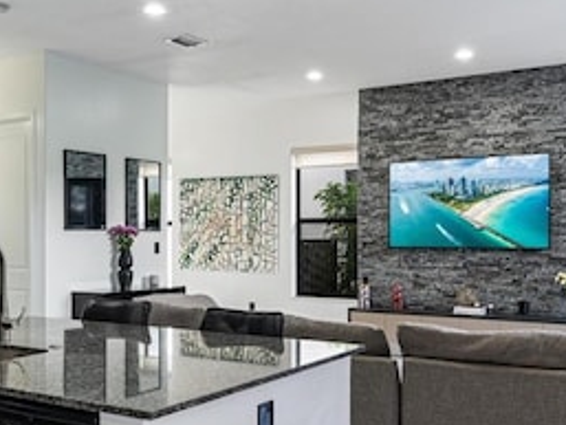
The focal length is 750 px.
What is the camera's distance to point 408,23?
572 centimetres

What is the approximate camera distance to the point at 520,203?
7333mm

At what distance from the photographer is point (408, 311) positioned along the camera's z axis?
7.53 meters

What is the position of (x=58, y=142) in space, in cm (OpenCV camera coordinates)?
(-200, -62, 652)

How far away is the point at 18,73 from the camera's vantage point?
661 cm

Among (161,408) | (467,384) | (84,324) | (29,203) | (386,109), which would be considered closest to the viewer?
(161,408)

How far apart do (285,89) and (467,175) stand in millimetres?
2151

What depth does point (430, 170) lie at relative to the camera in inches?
309

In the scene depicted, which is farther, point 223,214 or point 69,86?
point 223,214

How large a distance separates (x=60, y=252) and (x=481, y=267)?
13.4ft

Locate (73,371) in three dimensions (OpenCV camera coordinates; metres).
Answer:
(-0.61, 0.46, 2.13)

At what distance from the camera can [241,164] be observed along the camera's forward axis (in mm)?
9164

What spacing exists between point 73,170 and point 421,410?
13.0ft

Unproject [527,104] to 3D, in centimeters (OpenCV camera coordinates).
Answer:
(233, -103, 736)

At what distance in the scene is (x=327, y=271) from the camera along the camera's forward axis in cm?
870

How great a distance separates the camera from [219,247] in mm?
9272

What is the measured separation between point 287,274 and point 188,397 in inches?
277

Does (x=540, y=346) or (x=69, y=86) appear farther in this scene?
(x=69, y=86)

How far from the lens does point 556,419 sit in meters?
3.72

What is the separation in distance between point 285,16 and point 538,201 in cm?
325

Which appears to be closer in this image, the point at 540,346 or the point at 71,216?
the point at 540,346

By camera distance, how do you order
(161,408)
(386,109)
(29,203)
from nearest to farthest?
(161,408), (29,203), (386,109)

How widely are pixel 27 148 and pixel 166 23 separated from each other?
1.88 meters
